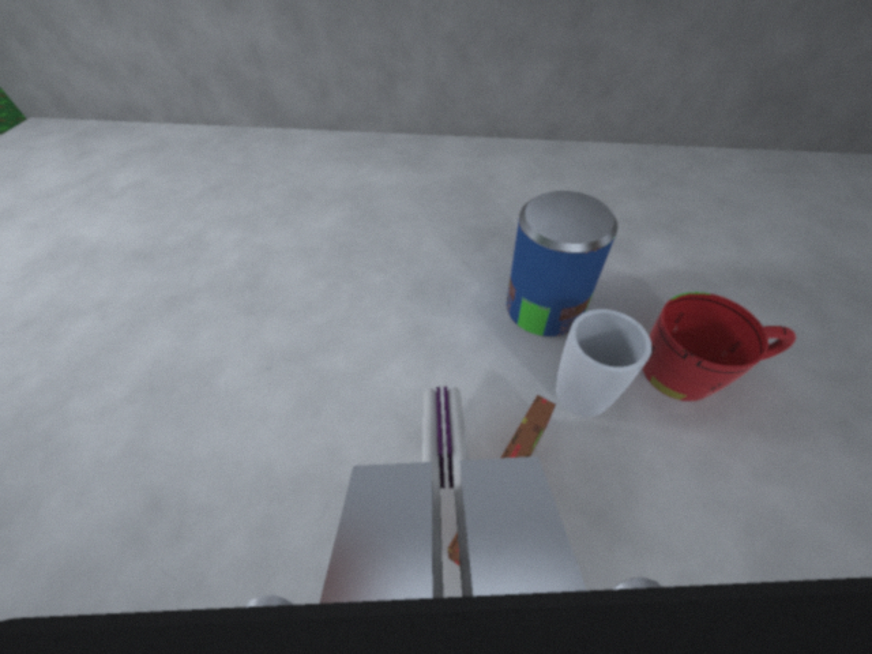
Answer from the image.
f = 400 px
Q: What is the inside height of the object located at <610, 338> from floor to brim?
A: 7.0 cm
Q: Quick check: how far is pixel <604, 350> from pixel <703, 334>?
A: 9.8 cm
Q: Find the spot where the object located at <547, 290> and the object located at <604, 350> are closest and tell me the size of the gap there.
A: 3.1 cm
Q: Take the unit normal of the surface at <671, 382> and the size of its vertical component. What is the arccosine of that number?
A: 82 deg
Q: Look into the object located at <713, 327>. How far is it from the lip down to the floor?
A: 5.9 cm
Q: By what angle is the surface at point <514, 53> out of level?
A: 90 deg
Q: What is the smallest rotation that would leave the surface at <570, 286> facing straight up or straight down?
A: 90 deg
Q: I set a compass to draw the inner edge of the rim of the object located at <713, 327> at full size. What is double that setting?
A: 6.8 cm
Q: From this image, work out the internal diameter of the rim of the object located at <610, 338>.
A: 4.6 cm
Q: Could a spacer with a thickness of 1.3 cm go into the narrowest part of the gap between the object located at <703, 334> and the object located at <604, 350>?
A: yes
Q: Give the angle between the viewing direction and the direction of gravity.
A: 38 deg
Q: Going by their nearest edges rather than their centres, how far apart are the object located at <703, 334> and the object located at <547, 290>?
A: 5.3 cm
